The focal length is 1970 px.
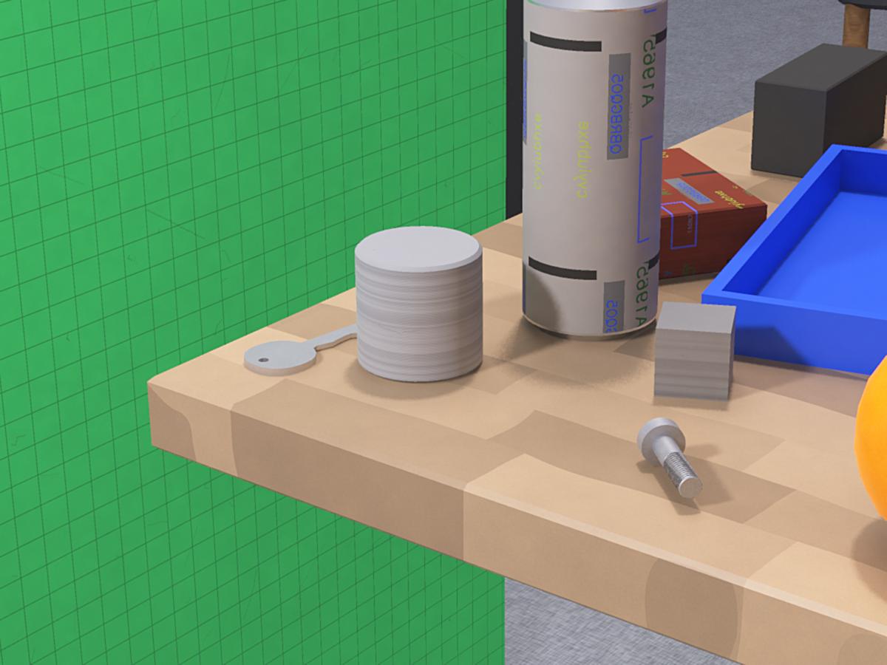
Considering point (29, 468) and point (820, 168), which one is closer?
point (820, 168)

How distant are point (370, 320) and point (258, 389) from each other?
0.048 m

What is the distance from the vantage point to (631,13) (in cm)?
70.5

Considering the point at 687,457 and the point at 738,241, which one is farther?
the point at 738,241

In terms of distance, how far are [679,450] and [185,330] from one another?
66.0cm

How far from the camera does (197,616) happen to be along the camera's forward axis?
1329mm

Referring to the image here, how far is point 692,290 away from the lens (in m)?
0.804

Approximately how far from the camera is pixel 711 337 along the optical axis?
695 mm

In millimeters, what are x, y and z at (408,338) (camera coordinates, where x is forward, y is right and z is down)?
(712, -13, 2)

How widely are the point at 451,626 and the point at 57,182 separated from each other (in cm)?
59.6

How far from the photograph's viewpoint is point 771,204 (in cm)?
90.5

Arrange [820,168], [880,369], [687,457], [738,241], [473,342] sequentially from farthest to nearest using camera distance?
[820,168]
[738,241]
[473,342]
[687,457]
[880,369]

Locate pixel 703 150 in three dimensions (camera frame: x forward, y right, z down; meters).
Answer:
(0.984, 0.130, -0.091)

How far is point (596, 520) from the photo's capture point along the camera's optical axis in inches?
24.41

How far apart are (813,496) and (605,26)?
0.188 meters

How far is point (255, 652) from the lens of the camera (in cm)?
138.8

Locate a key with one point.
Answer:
[293, 353]

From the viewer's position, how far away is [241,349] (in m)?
0.752

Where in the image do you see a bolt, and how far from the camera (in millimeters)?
(669, 454), 639 millimeters
